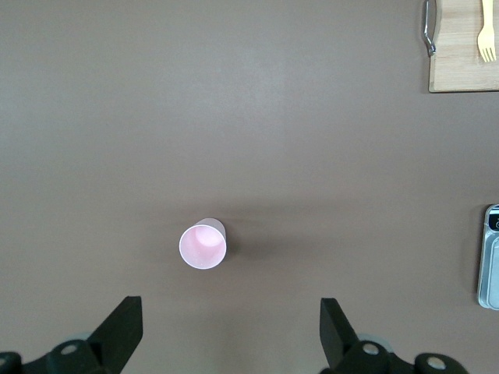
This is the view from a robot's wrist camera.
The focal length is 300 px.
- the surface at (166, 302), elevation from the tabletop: 0.0 inches
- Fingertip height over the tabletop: 15.7 inches
